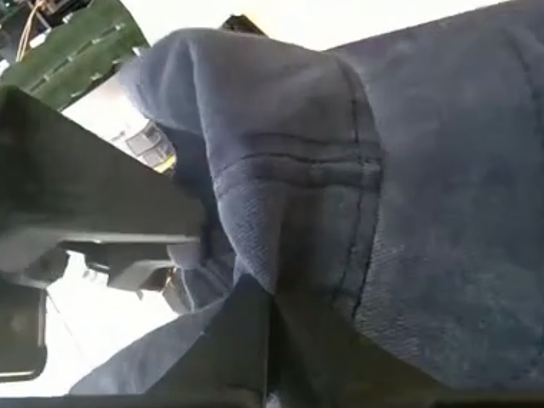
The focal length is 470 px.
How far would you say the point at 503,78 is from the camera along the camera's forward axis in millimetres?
113

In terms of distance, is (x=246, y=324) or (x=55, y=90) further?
(x=55, y=90)

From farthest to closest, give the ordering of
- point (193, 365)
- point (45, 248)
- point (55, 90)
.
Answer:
point (55, 90), point (45, 248), point (193, 365)

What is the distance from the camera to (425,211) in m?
0.109

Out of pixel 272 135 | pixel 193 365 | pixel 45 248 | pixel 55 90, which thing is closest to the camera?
pixel 193 365

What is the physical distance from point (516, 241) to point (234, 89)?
7.3 centimetres

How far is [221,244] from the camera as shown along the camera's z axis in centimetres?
15.1

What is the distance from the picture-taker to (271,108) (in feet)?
0.349

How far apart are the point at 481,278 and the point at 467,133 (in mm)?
33

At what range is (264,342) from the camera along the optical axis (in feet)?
0.241

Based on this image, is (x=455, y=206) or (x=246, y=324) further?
(x=455, y=206)

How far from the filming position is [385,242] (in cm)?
10.6

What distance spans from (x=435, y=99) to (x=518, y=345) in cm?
5.9

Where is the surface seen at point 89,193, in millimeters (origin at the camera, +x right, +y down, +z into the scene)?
(-58, -3, 142)

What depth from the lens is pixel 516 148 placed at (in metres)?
0.111

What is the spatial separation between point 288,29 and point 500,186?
1.458ft

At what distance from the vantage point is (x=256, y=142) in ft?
0.335

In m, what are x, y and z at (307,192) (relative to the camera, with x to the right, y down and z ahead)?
(0.007, -0.002, 0.102)

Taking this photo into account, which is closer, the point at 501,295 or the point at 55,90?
the point at 501,295

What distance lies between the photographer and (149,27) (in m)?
0.443

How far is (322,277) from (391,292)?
0.016 m

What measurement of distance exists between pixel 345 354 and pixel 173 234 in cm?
8.5

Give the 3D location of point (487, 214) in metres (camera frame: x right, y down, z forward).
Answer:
(0.048, 0.002, 0.111)
